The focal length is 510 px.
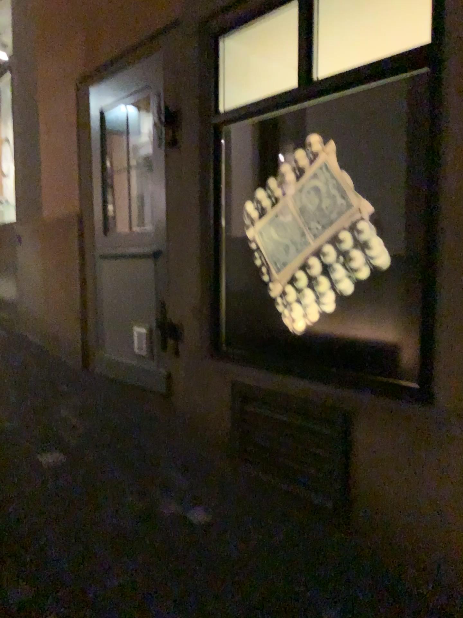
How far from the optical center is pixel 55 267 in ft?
13.1

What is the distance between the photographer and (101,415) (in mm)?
3031

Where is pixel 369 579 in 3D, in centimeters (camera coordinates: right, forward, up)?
(49, 180, -97)

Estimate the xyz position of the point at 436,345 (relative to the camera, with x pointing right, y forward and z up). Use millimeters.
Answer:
(690, 1722, -144)

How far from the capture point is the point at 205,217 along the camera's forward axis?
262cm

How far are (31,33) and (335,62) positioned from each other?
2761 mm

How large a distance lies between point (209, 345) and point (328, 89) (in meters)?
1.32

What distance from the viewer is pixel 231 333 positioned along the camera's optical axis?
8.65ft

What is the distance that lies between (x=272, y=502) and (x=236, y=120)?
1738 mm

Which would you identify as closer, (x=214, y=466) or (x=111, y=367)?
(x=214, y=466)

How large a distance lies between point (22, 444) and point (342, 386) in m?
1.69

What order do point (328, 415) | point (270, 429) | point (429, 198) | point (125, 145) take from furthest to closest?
point (125, 145), point (270, 429), point (328, 415), point (429, 198)

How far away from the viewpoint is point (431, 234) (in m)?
1.74

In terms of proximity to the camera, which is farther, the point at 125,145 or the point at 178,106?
the point at 125,145

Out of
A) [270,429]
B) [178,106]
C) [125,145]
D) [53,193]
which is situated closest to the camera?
[270,429]

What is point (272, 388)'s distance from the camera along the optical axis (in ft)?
7.38

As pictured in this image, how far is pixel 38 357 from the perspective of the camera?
13.2 ft

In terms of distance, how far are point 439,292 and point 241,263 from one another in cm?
114

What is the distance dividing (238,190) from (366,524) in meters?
1.57

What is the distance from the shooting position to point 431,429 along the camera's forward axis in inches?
67.0

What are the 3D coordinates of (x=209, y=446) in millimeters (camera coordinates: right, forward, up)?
(-105, 2598, -729)

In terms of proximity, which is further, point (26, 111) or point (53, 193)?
point (26, 111)

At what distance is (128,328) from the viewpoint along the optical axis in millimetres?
3260
